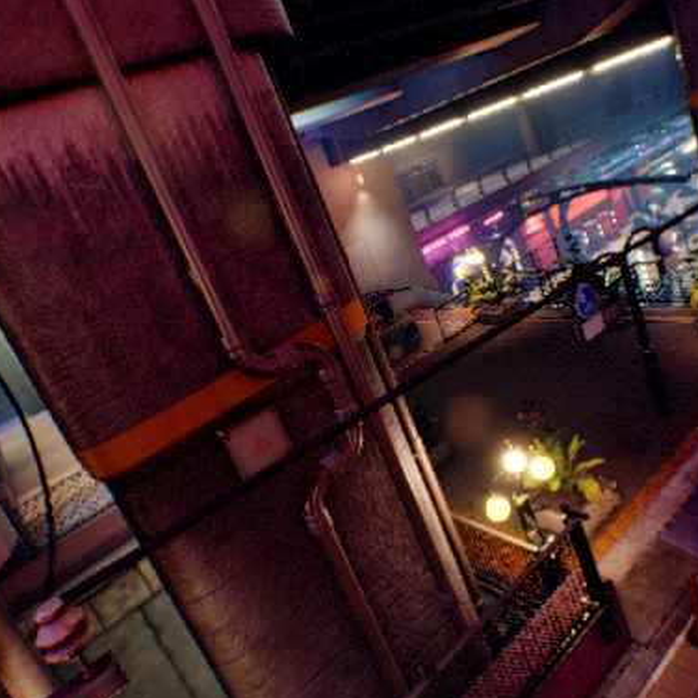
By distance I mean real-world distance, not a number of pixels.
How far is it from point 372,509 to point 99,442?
3139 mm

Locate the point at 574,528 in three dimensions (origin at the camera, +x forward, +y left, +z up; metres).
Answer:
(6.34, -2.40, -1.89)

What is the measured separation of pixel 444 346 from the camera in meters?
18.6

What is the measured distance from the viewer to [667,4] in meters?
12.3

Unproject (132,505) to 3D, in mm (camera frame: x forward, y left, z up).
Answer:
(5653, 2005, -1448)

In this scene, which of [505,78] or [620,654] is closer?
[620,654]

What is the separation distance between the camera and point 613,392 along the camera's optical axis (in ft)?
40.3

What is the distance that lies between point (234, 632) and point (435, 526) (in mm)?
2730

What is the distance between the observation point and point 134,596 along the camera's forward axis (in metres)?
14.5

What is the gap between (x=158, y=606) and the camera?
14.9 metres

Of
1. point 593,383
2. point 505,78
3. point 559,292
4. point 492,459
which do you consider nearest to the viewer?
point 559,292

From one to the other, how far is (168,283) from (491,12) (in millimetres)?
11125

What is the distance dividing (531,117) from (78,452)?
55.8 metres

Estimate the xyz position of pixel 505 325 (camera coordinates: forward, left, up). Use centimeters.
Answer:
(277, -74, 11)

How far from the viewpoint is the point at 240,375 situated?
5.95 meters

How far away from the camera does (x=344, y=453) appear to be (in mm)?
6380

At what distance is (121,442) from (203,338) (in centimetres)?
118

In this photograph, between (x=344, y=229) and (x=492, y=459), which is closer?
(x=492, y=459)

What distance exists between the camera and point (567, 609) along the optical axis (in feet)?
22.6

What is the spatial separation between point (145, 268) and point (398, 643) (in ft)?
17.2

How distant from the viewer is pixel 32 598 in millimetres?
13557

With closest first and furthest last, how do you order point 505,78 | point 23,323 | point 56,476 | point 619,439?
point 23,323, point 619,439, point 505,78, point 56,476

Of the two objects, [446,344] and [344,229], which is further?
[344,229]
